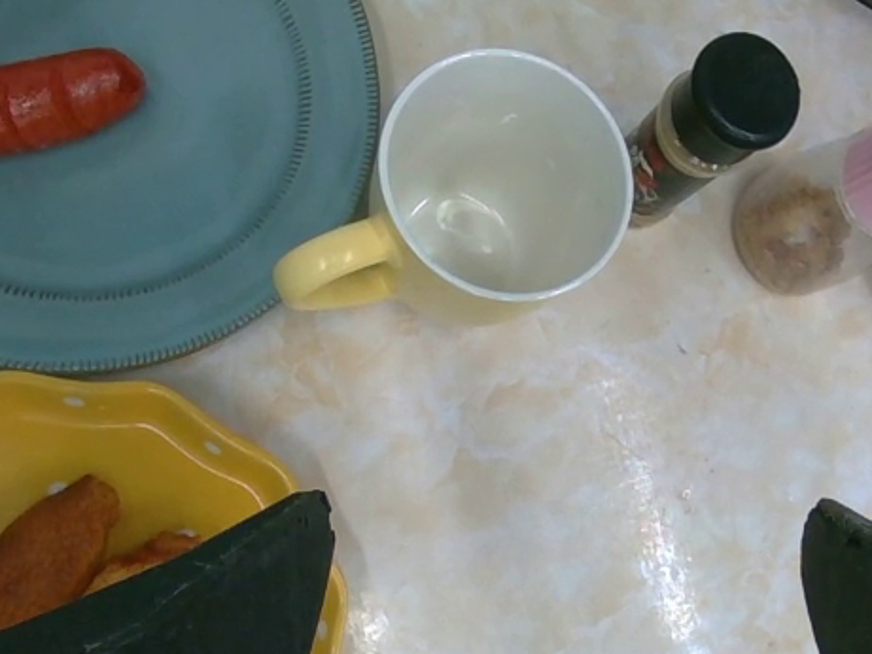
Scanning the photo from its left edge to its right, does the centre come after or before the teal plate near x=74, y=258?
after
To remove the part of the teal plate near x=74, y=258 from the shot by discarding one half, right or left, which half goes?
left
